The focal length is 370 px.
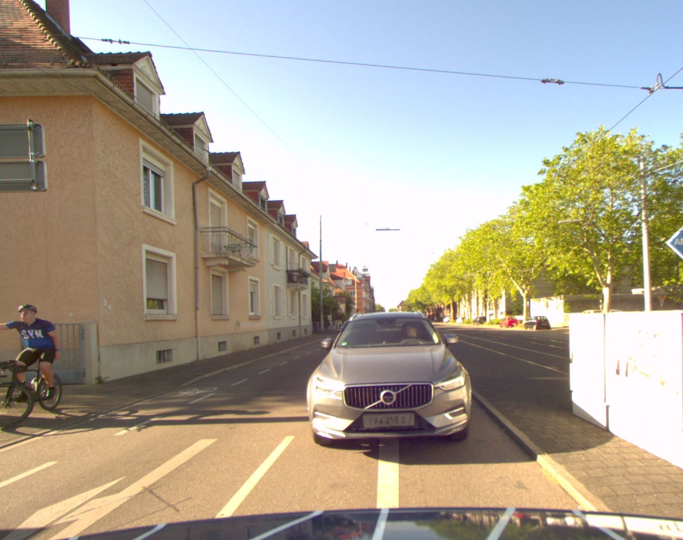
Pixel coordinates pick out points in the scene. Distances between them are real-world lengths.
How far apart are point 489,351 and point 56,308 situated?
1421 cm

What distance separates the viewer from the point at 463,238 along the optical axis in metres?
60.5

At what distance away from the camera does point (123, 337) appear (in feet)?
35.5

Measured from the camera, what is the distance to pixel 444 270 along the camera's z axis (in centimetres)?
7813

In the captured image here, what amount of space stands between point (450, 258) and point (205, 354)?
6404cm

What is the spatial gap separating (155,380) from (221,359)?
4987 mm

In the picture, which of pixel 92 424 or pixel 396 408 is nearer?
pixel 396 408

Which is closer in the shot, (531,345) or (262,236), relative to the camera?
(531,345)

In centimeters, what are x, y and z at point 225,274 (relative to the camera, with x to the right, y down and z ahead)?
(-505, 32, 1752)

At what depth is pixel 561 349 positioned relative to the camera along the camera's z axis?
14.3 metres

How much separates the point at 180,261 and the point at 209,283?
82.9 inches

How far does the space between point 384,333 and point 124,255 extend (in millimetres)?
8805

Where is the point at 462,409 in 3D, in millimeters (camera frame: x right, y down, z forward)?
(1275, 1454, 3620)

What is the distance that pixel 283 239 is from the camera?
88.7 ft

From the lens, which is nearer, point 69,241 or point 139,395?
point 139,395

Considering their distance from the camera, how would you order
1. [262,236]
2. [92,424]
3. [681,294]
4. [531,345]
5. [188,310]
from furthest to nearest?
[681,294] → [262,236] → [531,345] → [188,310] → [92,424]

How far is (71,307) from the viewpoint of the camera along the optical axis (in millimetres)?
10088

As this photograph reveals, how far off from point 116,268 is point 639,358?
1175cm

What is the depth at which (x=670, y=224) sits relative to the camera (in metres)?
25.8

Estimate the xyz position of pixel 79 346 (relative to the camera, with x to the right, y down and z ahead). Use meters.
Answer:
(-6.22, 1.91, 9.60)

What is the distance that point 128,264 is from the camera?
37.4 feet

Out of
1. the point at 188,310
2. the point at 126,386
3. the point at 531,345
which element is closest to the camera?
the point at 126,386

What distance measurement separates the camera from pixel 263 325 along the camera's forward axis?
864 inches
